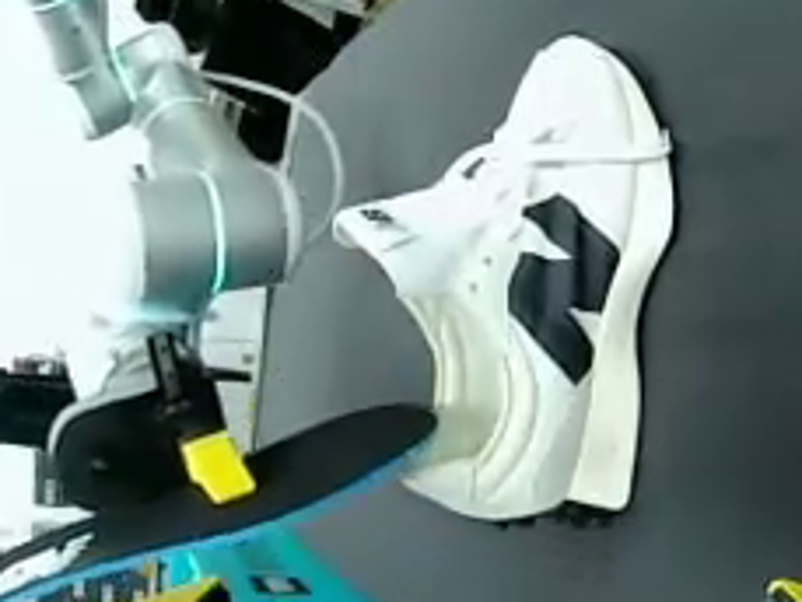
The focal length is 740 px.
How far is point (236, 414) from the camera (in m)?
3.237
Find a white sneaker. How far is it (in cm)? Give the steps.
Position in the image: (520, 260)
Opposite edges: (497, 133), (531, 513)
Apparent span = sqrt((531 - 497)^2 + (513 - 133)^2) = 382 px
Actual span ≈ 21.3 cm
Depth = focal length * actual span / apparent span = 740 * 21.3 / 382 = 41.3 cm
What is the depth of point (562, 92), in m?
0.413
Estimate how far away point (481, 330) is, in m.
0.375
